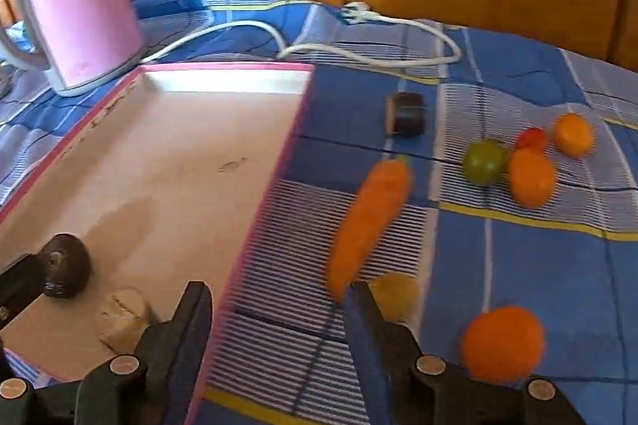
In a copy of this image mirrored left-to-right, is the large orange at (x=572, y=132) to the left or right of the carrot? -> left
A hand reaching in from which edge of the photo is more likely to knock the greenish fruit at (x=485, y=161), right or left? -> right
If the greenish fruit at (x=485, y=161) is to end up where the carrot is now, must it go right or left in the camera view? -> left
